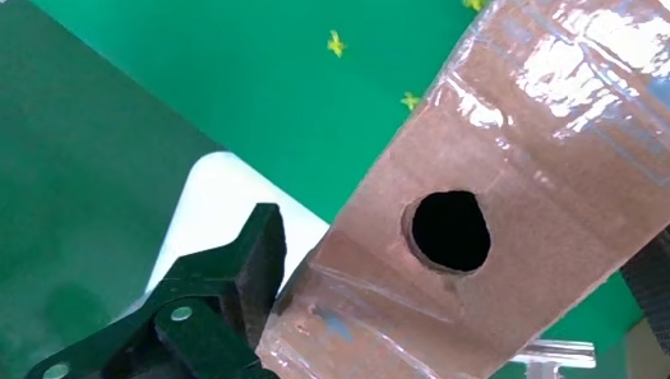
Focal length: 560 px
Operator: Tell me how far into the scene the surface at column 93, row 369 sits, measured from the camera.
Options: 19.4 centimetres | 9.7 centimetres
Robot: 9.7 centimetres
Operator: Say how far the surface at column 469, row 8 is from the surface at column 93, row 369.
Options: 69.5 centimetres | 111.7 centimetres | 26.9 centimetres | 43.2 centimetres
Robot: 26.9 centimetres
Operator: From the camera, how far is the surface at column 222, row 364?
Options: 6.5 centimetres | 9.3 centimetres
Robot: 9.3 centimetres
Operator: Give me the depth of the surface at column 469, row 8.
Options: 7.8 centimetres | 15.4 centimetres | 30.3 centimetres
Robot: 30.3 centimetres
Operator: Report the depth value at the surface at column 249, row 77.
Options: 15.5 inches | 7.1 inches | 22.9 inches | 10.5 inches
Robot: 15.5 inches
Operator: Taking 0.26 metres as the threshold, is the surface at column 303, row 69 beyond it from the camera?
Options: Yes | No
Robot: Yes
